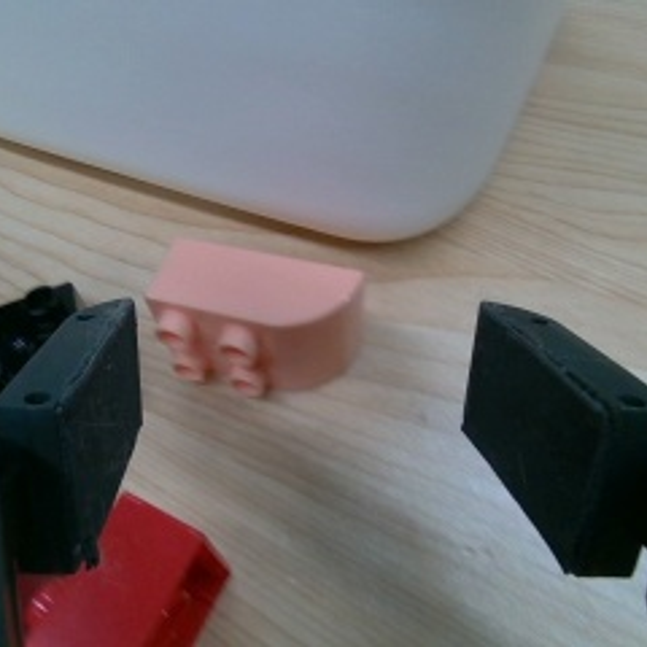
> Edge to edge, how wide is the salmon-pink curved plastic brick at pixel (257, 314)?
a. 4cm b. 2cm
a.
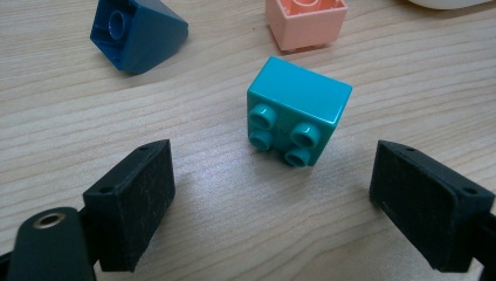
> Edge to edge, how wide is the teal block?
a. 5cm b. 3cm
b.
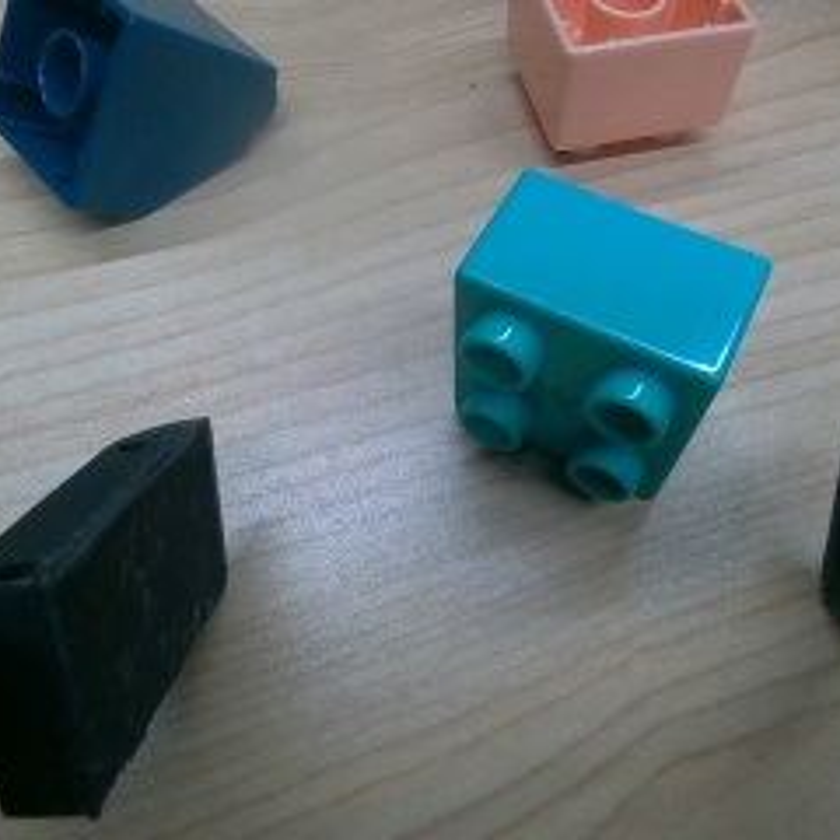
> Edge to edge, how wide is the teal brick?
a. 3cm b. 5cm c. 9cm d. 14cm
a.
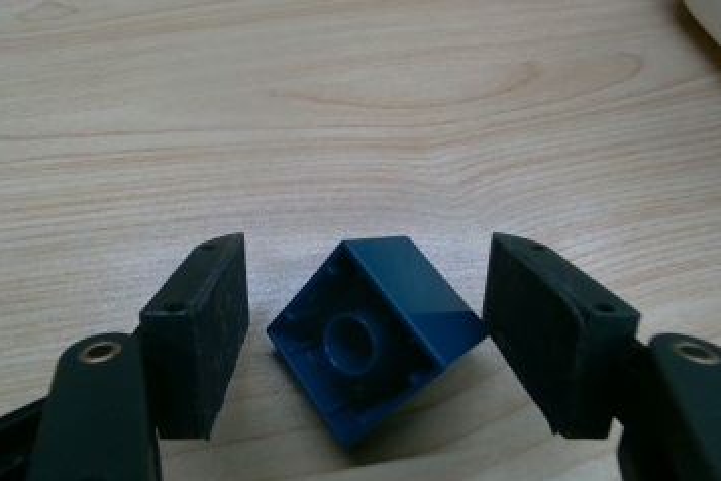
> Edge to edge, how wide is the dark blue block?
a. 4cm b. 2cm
a.
